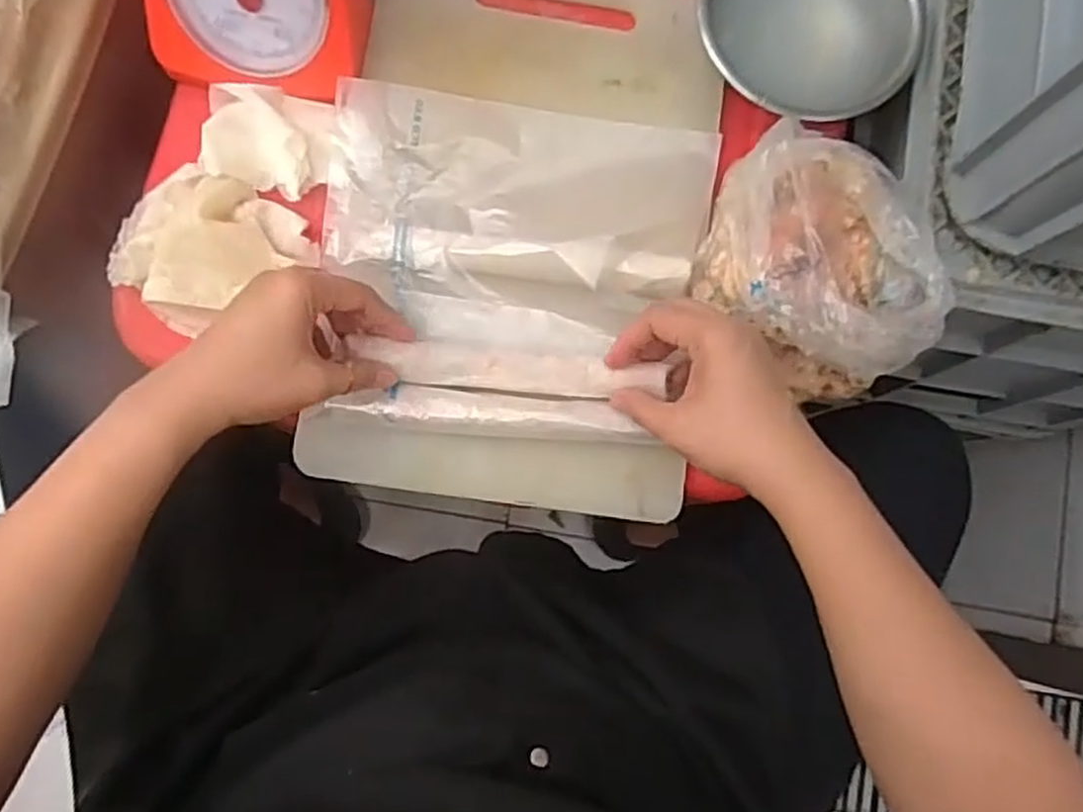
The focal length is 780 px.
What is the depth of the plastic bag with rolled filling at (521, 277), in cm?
51.4
